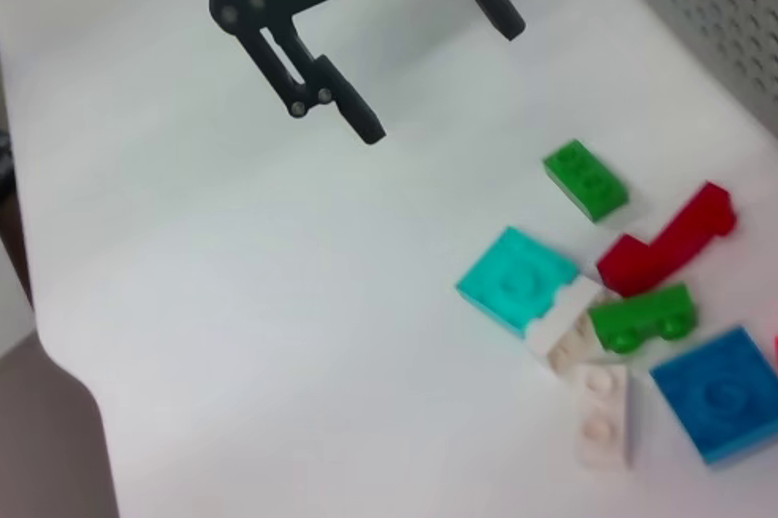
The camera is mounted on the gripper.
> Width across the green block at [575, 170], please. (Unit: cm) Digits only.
1.7
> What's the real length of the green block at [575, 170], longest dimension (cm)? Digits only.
3.1
